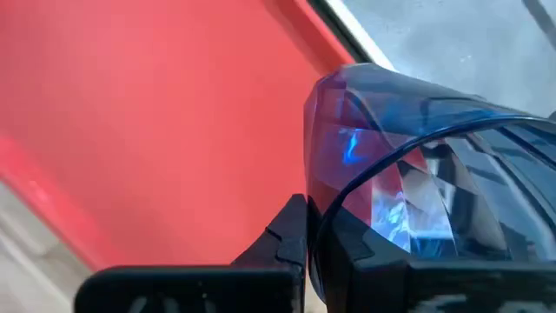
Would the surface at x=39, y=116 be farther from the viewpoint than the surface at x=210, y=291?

yep

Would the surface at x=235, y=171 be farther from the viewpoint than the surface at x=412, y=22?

nope

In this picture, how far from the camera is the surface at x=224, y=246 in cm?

32.2 centimeters or so.

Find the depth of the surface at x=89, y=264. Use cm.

Roughly 28.7 centimeters from the viewpoint.

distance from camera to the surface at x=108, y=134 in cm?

About 30.3 centimeters.

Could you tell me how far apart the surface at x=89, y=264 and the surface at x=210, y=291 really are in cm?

Around 33.0 centimeters, point to point.

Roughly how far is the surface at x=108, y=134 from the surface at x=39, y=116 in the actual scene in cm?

Around 7.0 centimeters, point to point.

